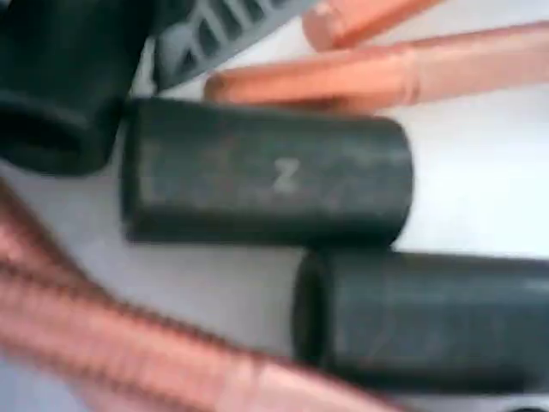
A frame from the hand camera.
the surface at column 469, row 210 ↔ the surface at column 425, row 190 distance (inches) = 0.7
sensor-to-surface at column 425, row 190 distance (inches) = 5.0
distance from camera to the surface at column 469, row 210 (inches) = 5.1
